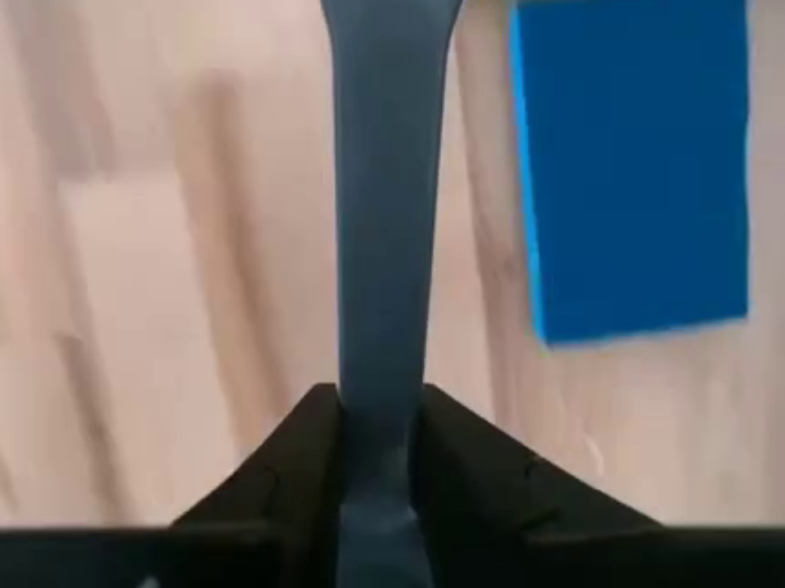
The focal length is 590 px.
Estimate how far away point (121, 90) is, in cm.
18.7
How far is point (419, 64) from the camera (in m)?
0.075
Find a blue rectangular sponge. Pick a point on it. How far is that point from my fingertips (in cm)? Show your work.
Where the fingertips would meet: pixel (379, 415), depth: about 11.0 cm
Blue rectangular sponge: pixel (631, 55), depth: about 16.5 cm
Forward = object depth - fingertip depth = 16.5 - 11.0 = 5.5 cm
Right of the fingertips: about 7.6 cm
Down from the fingertips: about -9.2 cm
Distance = sqrt(forward^2 + right^2 + down^2) = sqrt(5.5^2 + 7.6^2 + (-9.2)^2) = 13.1 cm
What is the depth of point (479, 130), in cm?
18.5
